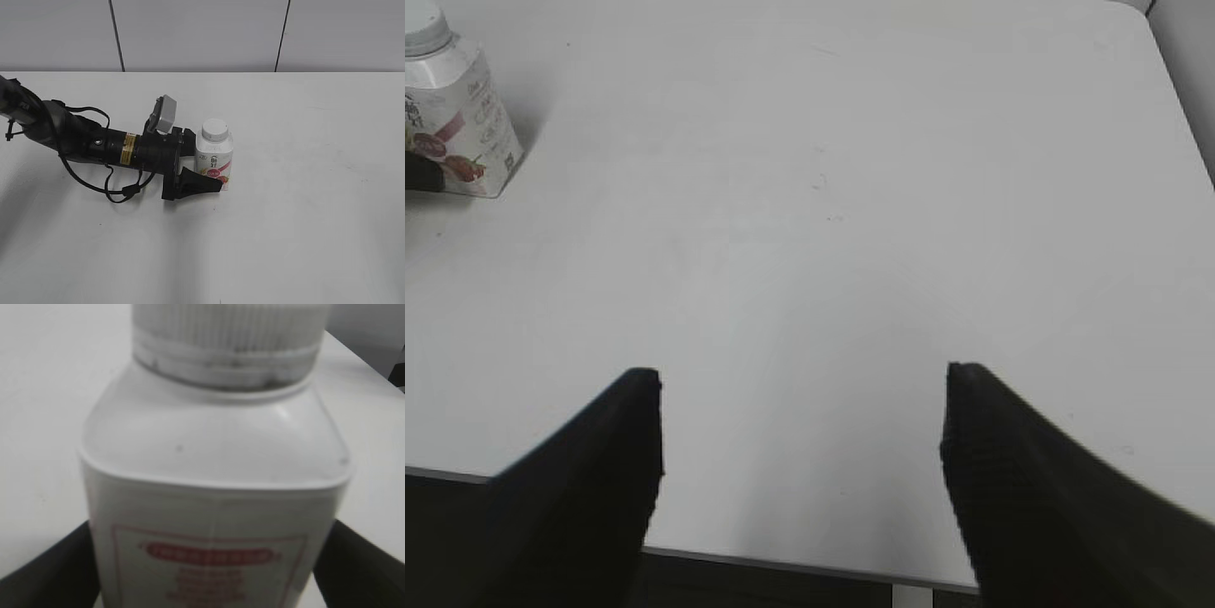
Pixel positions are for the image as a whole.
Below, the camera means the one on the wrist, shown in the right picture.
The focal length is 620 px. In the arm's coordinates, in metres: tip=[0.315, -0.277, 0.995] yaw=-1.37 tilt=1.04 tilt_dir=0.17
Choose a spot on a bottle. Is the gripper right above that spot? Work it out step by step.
Bottle: at (457, 109)
Going straight down, the gripper lands at: (770, 597)
Gap right in the picture: about -0.201 m
Gap up in the picture: about 0.263 m
Picture right, in the arm's axes = (cos(yaw), sin(yaw)) = (cos(-1.37), sin(-1.37)) = (0.199, -0.980)
Picture up, in the arm's axes = (-sin(yaw), cos(yaw)) = (0.980, 0.199)
Move = gap right * picture right + gap up * picture up = -0.201 * (0.199, -0.980) + 0.263 * (0.980, 0.199) = (0.218, 0.249) m
New position = tip + move = (0.315, -0.277) + (0.218, 0.249) = (0.533, -0.028) m
Distance to move = sqrt(0.218^2 + 0.249^2) = 0.331 m
Lined up (within 0.02 m)? 0.331 >= 0.02, so no
